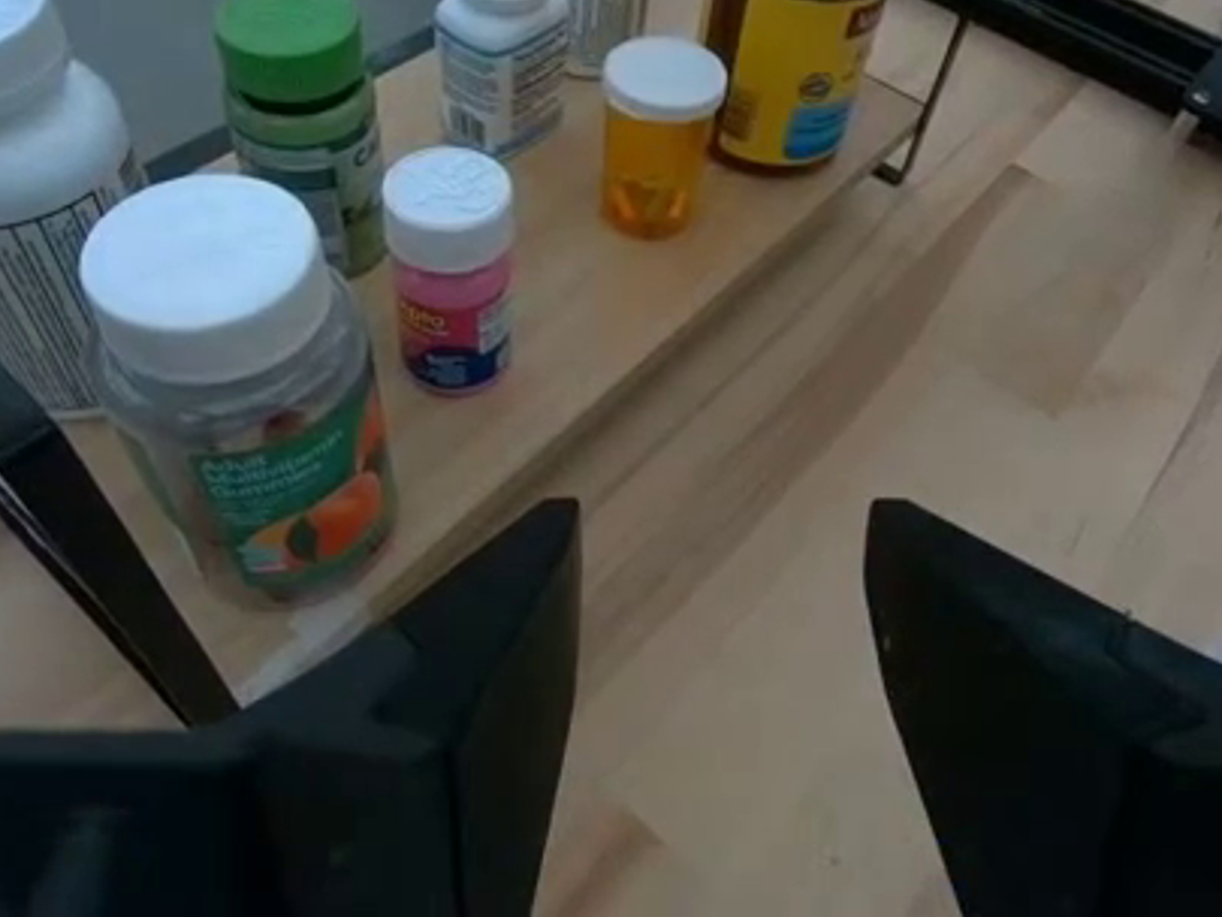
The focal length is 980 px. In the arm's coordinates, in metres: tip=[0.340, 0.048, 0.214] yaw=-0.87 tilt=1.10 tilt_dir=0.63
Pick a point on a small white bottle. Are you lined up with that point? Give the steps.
Small white bottle: pixel (505, 10)
Where the gripper would land if lowered straight down: below the image
Error right in the image ≈ -0.053 m
Error up in the image ≈ 0.295 m
Image right, in the arm's axes = (cos(yaw), sin(yaw)) = (cos(-0.87), sin(-0.87)) = (0.645, -0.764)
Image up, in the arm's axes = (-sin(yaw), cos(yaw)) = (0.764, 0.645)
Move = error right * image right + error up * image up = -0.053 * (0.645, -0.764) + 0.295 * (0.764, 0.645) = (0.191, 0.231) m
New position = tip + move = (0.340, 0.048) + (0.191, 0.231) = (0.531, 0.279) m
Length of the move = sqrt(0.191^2 + 0.231^2) = 0.300 m
Lined up (within 0.02 m)? 0.300 >= 0.02, so no
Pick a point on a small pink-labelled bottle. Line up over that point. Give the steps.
Small pink-labelled bottle: pixel (445, 188)
Where the gripper would land if lowered straight down: below the image
Error right in the image ≈ -0.059 m
Error up in the image ≈ 0.177 m
Image right, in the arm's axes = (cos(yaw), sin(yaw)) = (cos(-0.87), sin(-0.87)) = (0.645, -0.764)
Image up, in the arm's axes = (-sin(yaw), cos(yaw)) = (0.764, 0.645)
Move = error right * image right + error up * image up = -0.059 * (0.645, -0.764) + 0.177 * (0.764, 0.645) = (0.097, 0.159) m
New position = tip + move = (0.340, 0.048) + (0.097, 0.159) = (0.437, 0.207) m
Length of the move = sqrt(0.097^2 + 0.159^2) = 0.186 m
Lined up before the move (within 0.02 m)? 0.186 >= 0.02, so no
